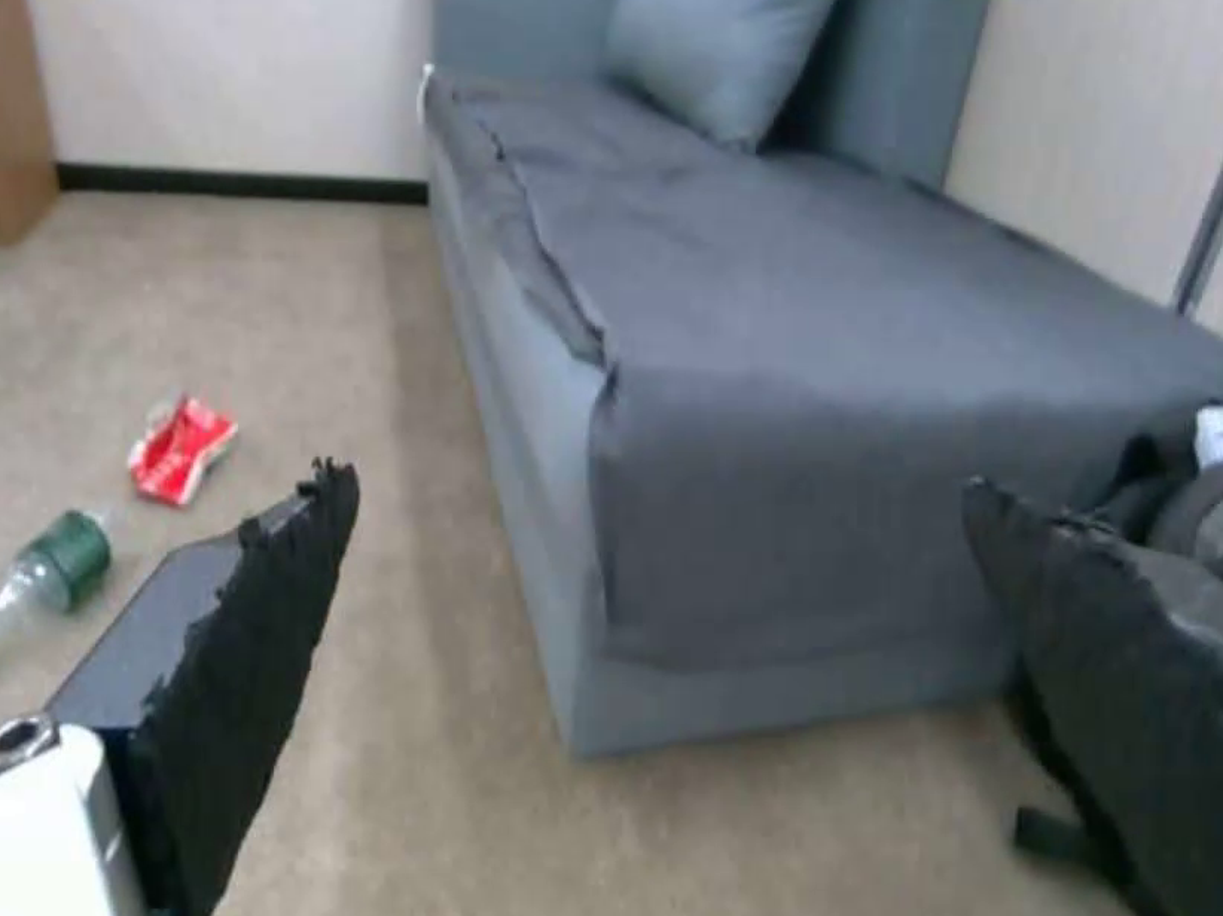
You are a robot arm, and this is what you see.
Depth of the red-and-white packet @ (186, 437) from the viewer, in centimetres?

Maybe 93.9 centimetres.

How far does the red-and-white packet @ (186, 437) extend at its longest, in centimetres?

Roughly 14.4 centimetres.

